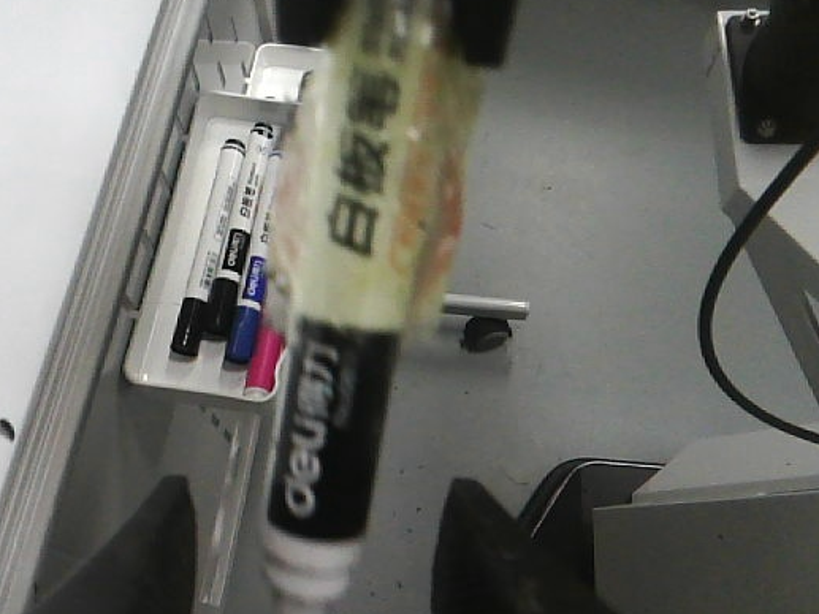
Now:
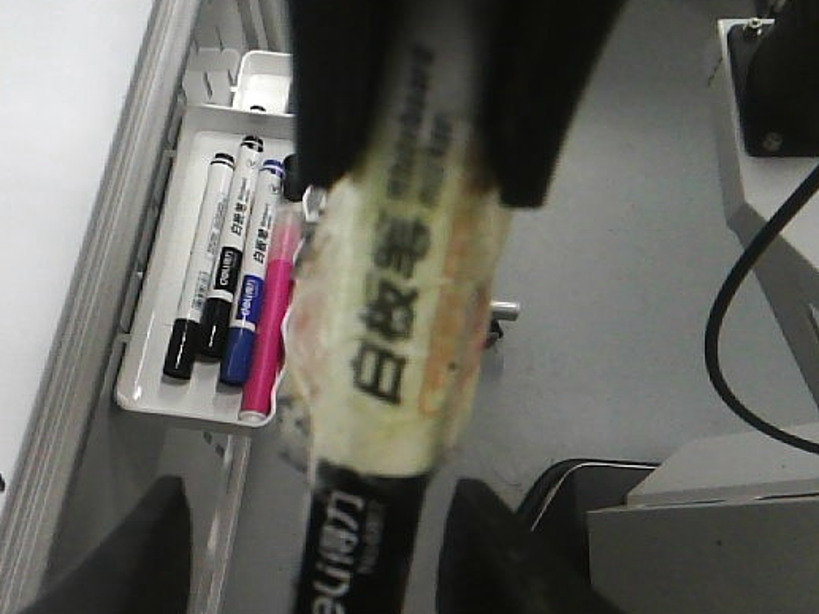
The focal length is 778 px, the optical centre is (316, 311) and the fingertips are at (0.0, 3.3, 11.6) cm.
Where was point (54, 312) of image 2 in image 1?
[64, 274]
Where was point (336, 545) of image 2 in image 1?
[313, 397]
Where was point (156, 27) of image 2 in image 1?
[168, 8]
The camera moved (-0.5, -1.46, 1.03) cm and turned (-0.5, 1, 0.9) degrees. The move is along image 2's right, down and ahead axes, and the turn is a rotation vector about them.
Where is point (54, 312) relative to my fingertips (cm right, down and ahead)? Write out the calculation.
In image 1: (64, 274)
Lens distortion: small
Without the rotation = (64, 274) rotated by (0.5, -1, -0.9) degrees = (48, 271)
Shift in y = 271 - 312 = -41 px
Pixels from centre = 271 - 311 = -40 px
Depth = (focal length × move down - pixels from centre × move ahead) / shift = (778 × (-1.46) - (-40) × 1.03) / (-41) = (-1135.88 - (-41.2)) / (-41) = -1094.68 / (-41) = 26.7 cm
Right of the camera = (x - centre x) × depth / focal length = (54 - 316) × 26.7 / 778 = -9.0 cm
Down from the camera = (y - centre y) × depth / focal length = (312 - 311) × 26.7 / 778 = 0.0 cm
Offset = (right, down, depth) - fingertips = (-9.0, 0.0, 26.7) - (0.0, 3.3, 11.6) = (-9.0, -3.3, 15.1) cm
Would the fingertips close on that exact spot? no
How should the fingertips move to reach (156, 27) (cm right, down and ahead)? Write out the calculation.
In image 1: (168, 8)
Lens distortion: small
Without the rotation = (168, 8) rotated by (0.5, -1, -0.9) degrees = (149, 2)
Shift in y = 2 - 27 = -25 px
Pixels from centre = 2 - 311 = -309 px
Depth = (focal length × move down - pixels from centre × move ahead) / shift = (778 × (-1.46) - (-309) × 1.03) / (-25) = (-1135.88 - (-318.27)) / (-25) = -817.61 / (-25) = 32.7 cm
Right of the camera = (x - centre x) × depth / focal length = (156 - 316) × 32.7 / 778 = -6.7 cm
Down from the camera = (y - centre y) × depth / focal length = (27 - 311) × 32.7 / 778 = -11.9 cm
Offset = (right, down, depth) - fingertips = (-6.7, -11.9, 32.7) - (0.0, 3.3, 11.6) = (-6.7, -15.2, 21.1) cm
Would the fingertips close on that exact spot? no
